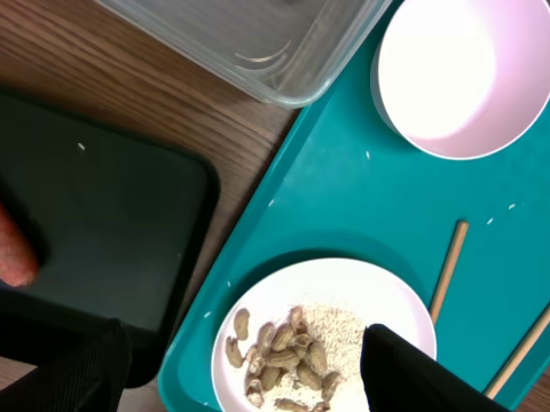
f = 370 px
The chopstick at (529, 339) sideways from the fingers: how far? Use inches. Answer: right 10 in
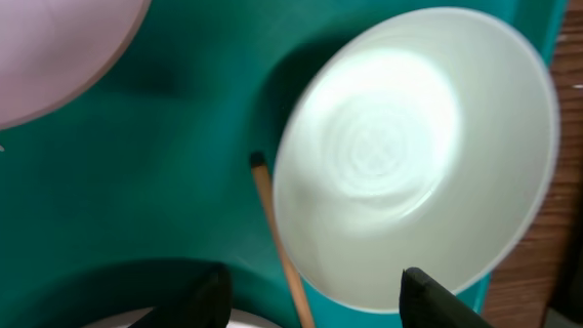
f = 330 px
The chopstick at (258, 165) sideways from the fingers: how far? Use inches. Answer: left 1 in
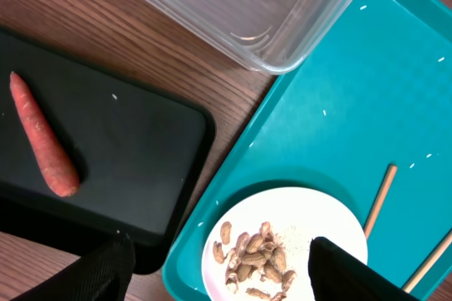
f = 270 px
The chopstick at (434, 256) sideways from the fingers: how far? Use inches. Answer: right 10 in
